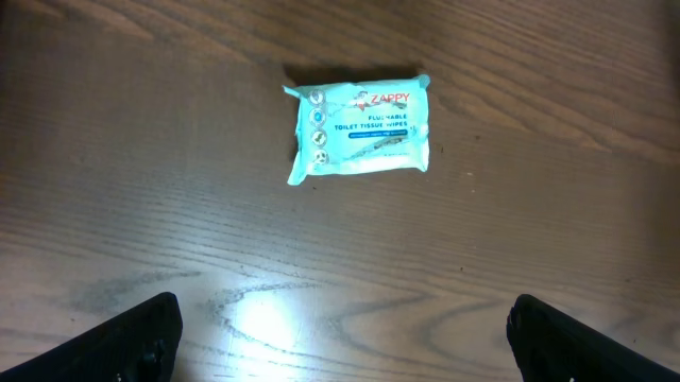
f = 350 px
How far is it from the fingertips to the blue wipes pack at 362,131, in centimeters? Approximately 19.8 cm.
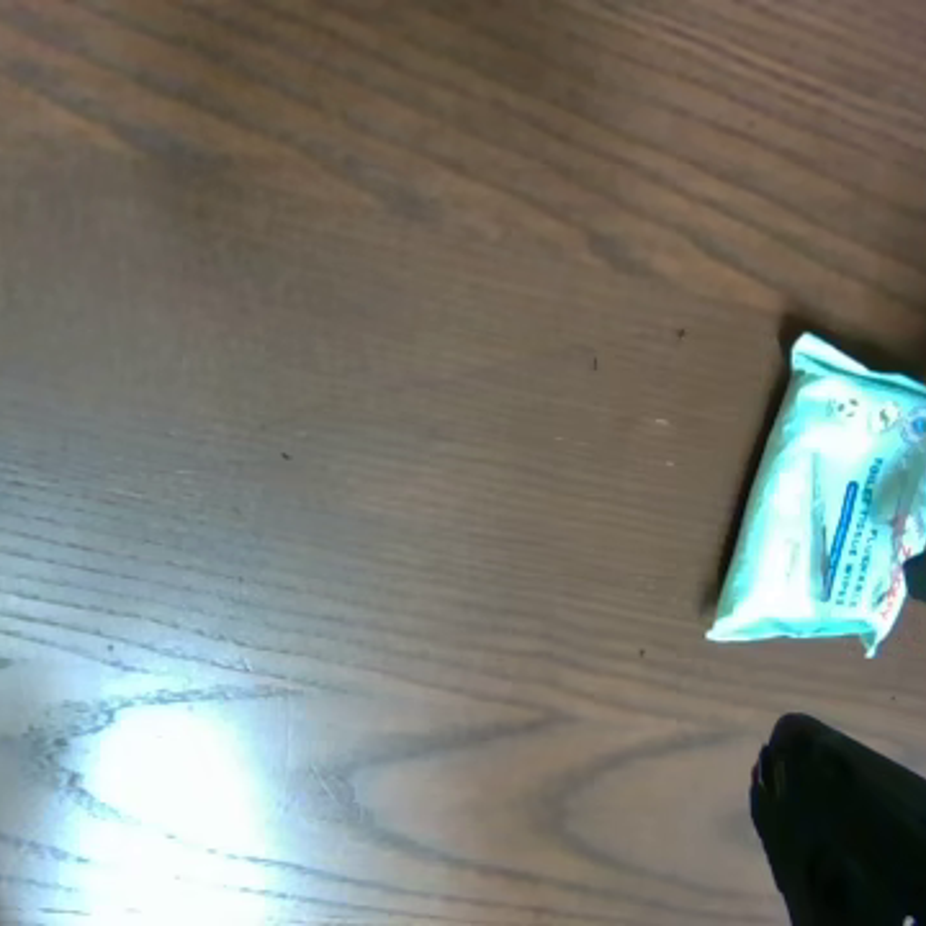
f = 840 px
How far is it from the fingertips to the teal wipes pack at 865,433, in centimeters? Approximately 32.8 cm.
